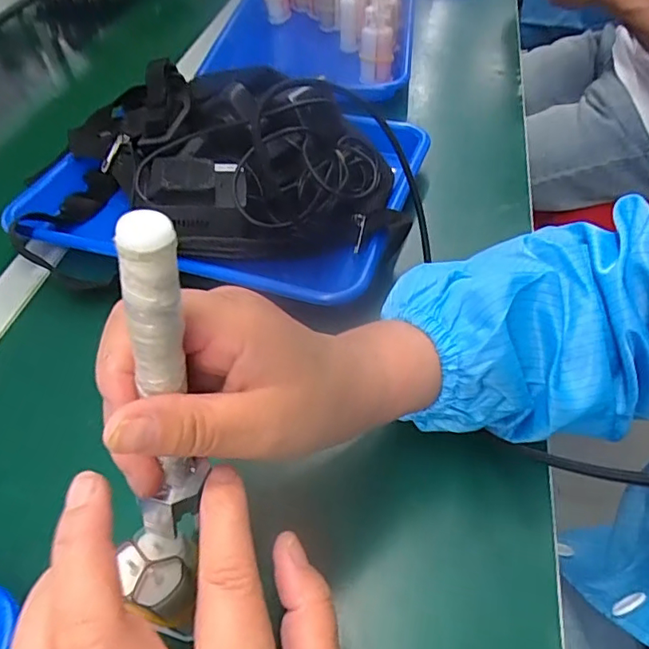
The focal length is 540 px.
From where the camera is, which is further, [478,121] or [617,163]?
[617,163]

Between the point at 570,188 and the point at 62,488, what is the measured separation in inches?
32.94

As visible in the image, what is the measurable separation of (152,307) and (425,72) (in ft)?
1.998

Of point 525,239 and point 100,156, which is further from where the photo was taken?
point 100,156

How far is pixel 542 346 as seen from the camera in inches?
11.46

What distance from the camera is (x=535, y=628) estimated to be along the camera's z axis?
27.1 centimetres

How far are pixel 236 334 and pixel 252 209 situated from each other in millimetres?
276

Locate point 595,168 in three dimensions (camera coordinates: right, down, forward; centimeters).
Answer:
(41.8, -24.0, 82.9)

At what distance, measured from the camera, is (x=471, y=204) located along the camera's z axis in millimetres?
506

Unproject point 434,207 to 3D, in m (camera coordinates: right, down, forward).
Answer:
(0.104, -0.110, 0.506)

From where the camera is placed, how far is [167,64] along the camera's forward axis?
464mm

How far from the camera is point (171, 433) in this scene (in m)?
0.182

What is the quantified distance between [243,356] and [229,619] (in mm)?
86

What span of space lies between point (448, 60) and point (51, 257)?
55.3 centimetres

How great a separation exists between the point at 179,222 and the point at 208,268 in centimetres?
5.1

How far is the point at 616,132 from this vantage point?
813 millimetres

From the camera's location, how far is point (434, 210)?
0.505 metres

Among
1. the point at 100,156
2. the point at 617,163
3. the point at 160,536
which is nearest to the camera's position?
the point at 160,536

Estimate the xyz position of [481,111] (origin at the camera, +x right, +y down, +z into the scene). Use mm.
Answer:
(179, -242, 610)

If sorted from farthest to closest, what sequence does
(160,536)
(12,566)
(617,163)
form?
(617,163), (12,566), (160,536)

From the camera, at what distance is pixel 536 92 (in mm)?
1026

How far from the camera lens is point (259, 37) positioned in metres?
0.787
